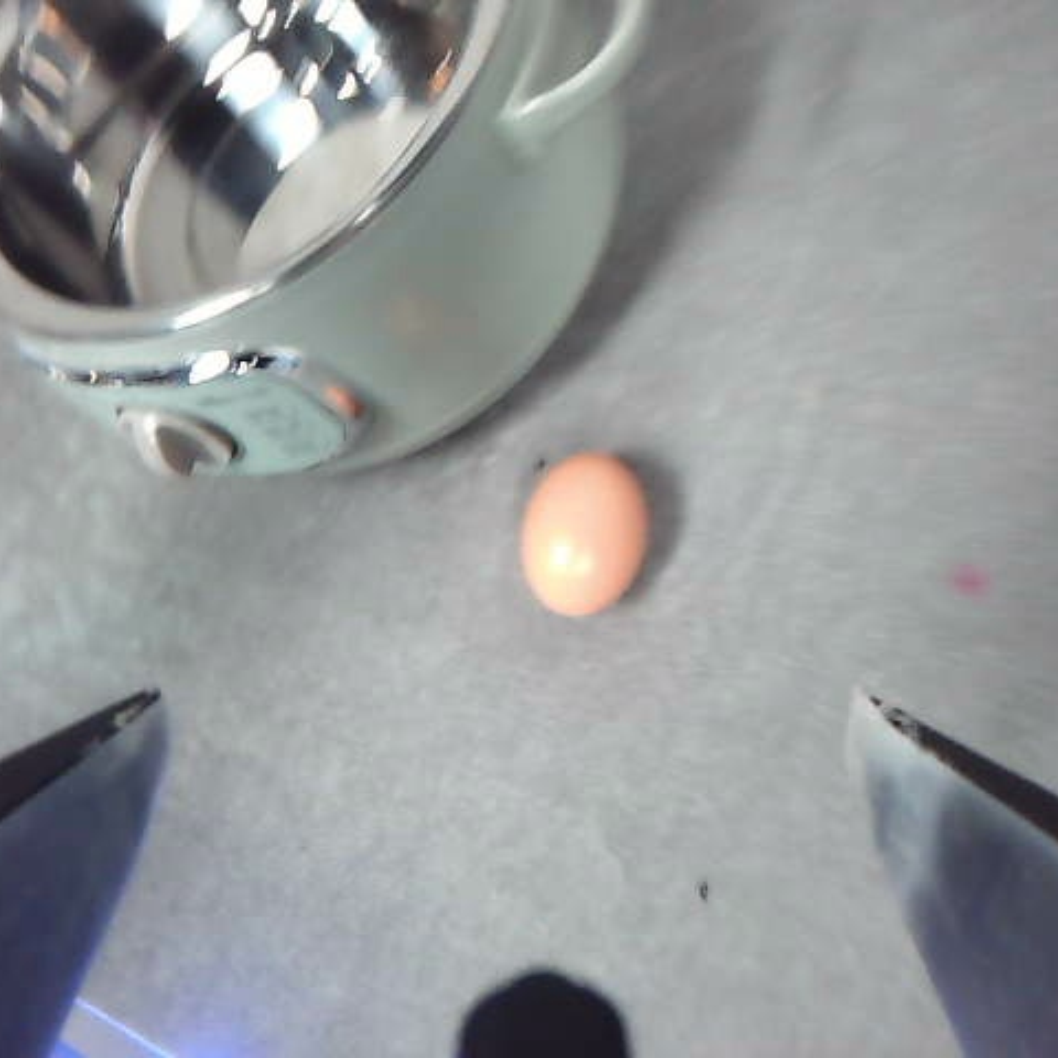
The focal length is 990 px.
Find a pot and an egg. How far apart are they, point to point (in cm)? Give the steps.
Pot: pixel (217, 292), depth: about 29.1 cm
Egg: pixel (585, 519), depth: about 33.9 cm
Gap across the image: about 12.8 cm
Depth gap = 33.9 - 29.1 = 4.8 cm
Total distance = sqrt(gap across the image^2 + depth gap^2) = sqrt(12.8^2 + 4.8^2) = 13.7 cm
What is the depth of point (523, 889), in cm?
34.2
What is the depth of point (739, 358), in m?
0.38
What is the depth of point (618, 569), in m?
0.34
